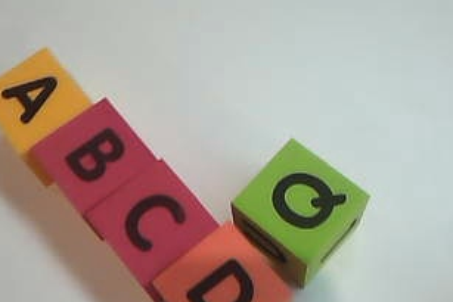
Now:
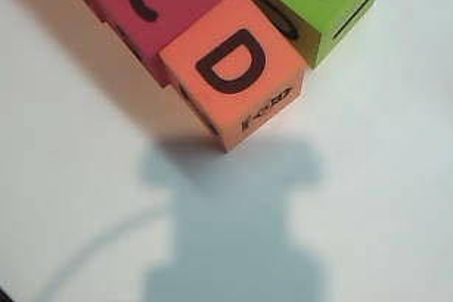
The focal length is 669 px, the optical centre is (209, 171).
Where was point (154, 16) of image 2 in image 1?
[148, 246]
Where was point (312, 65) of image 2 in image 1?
[300, 286]
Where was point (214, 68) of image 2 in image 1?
[204, 297]
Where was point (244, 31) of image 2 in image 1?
[233, 262]
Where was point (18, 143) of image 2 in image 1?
out of view
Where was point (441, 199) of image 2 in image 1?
out of view
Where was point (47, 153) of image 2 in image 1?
out of view
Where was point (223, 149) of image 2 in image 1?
out of view
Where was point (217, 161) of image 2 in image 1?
out of view
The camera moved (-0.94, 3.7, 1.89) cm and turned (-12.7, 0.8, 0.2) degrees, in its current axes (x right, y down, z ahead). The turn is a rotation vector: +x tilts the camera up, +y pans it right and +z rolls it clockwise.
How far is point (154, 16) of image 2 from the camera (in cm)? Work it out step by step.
Same point in image 1: (148, 246)
Lens distortion: small
With the camera's turn undone = (148, 246) rotated by (12.7, -0.8, -0.2) degrees = (139, 97)
Shift in y = 97 - 16 = 81 px
Pixels from centre = 97 - 171 = -74 px
Depth = (focal length × move down - pixels from centre × move ahead) / shift = (669 × 3.7 - (-74) × 1.89) / 81 = (2475.3 - (-139.86)) / 81 = 2615.16 / 81 = 32.3 cm
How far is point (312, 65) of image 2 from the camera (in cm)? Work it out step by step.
Same point in image 1: (300, 286)
Lens distortion: small
With the camera's turn undone = (300, 286) rotated by (12.7, -0.8, -0.2) degrees = (289, 136)
Shift in y = 136 - 65 = 71 px
Pixels from centre = 136 - 171 = -35 px
Depth = (focal length × move down - pixels from centre × move ahead) / shift = (669 × 3.7 - (-35) × 1.89) / 71 = (2475.3 - (-66.15)) / 71 = 2541.45 / 71 = 35.8 cm
